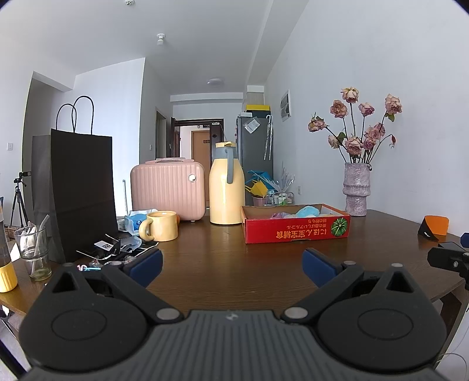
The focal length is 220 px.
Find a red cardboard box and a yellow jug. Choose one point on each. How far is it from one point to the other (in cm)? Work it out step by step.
Red cardboard box: at (296, 231), depth ≈ 59.9 cm
Yellow jug: at (226, 184), depth ≈ 80.2 cm
Difference in the image plane ≈ 24.7 cm
Depth difference = 80.2 - 59.9 = 20.3 cm
Distance = sqrt(difference in the image plane^2 + depth difference^2) = sqrt(24.7^2 + 20.3^2) = 32.0 cm
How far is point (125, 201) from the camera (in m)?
2.914
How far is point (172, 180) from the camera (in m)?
0.827
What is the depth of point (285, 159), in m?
2.801
